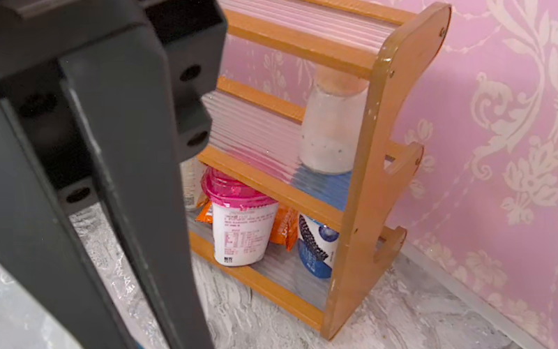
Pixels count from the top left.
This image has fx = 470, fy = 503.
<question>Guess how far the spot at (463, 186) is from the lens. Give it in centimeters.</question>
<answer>58.3cm</answer>
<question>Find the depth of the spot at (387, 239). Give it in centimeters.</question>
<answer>59.4cm</answer>
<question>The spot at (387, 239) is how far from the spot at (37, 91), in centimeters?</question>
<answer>54.1cm</answer>
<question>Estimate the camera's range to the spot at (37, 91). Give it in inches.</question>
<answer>3.6in</answer>
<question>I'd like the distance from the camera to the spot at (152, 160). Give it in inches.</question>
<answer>3.7in</answer>
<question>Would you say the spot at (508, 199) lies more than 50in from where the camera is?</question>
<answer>no</answer>
